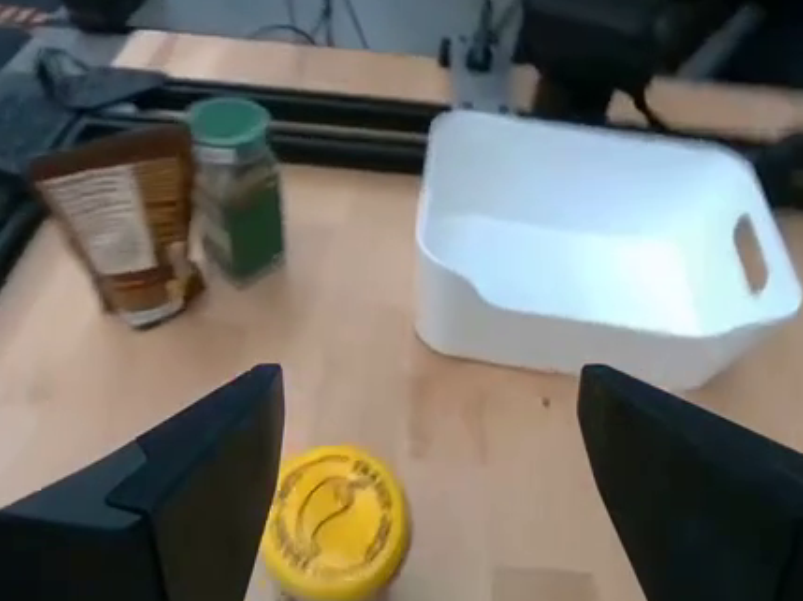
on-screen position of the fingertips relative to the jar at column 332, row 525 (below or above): Above.
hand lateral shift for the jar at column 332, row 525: 0.024 metres to the left.
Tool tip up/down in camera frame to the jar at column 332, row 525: Down.
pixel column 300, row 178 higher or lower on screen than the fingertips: Higher.
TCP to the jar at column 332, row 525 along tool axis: 0.053 metres.
